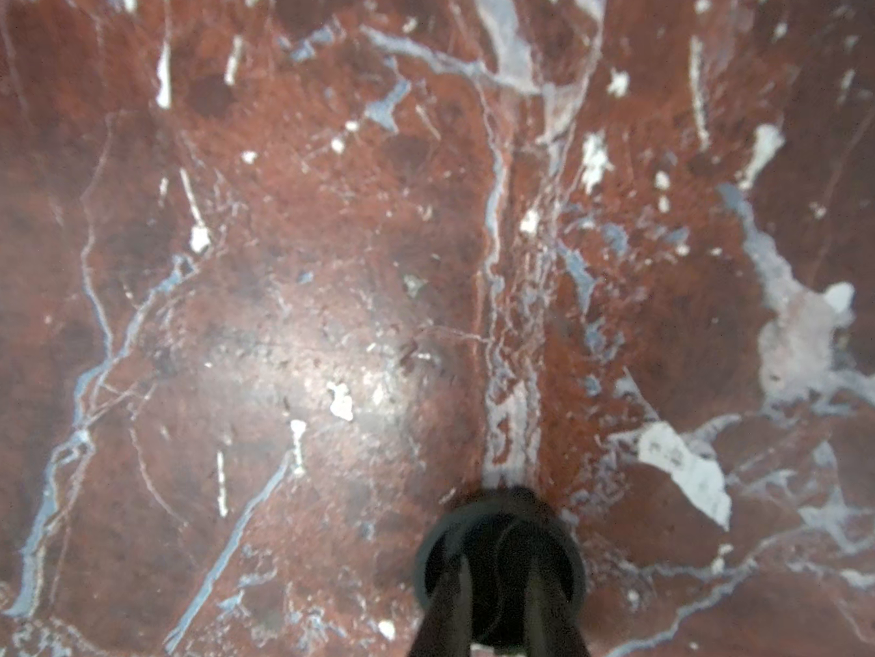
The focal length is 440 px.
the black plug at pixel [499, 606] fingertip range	0.6 centimeters.
